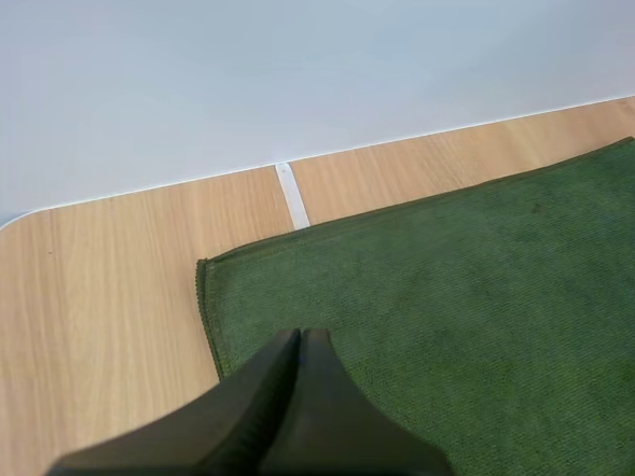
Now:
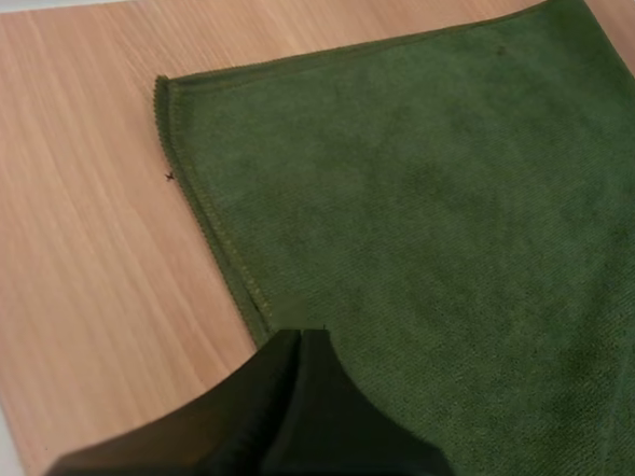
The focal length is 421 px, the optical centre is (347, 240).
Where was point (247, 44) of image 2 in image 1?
[507, 168]
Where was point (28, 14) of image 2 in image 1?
[374, 152]
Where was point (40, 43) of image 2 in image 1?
[381, 171]
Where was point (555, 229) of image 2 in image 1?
out of view
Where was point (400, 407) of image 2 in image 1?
out of view
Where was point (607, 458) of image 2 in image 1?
out of view
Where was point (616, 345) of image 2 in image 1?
out of view
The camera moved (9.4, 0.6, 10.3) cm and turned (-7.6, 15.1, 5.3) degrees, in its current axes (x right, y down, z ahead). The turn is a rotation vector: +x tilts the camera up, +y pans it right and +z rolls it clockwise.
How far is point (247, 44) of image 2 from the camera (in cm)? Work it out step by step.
In image 1: (507, 168)
Lens distortion: small
Corrected for the turn = (507, 168) rotated by (7.6, -15.1, -5.3) degrees = (383, 106)
Shift in x = 383 - 247 = 136 px
Pixels from centre = 383 - 347 = 36 px
Depth = (focal length * move right - pixels from centre * move ahead) / shift = (421 * 9.4 - 36 * 10.3) / 136 = (3957.4 - 370.8) / 136 = 3586.6 / 136 = 26.4 cm
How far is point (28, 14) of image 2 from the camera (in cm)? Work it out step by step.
In image 1: (374, 152)
Lens distortion: small
Corrected for the turn = (374, 152) rotated by (7.6, -15.1, -5.3) degrees = (249, 92)
Shift in x = 249 - 28 = 221 px
Pixels from centre = 249 - 347 = -98 px
Depth = (focal length * move right - pixels from centre * move ahead) / shift = (421 * 9.4 - (-98) * 10.3) / 221 = (3957.4 - (-1009.4)) / 221 = 4966.8 / 221 = 22.5 cm
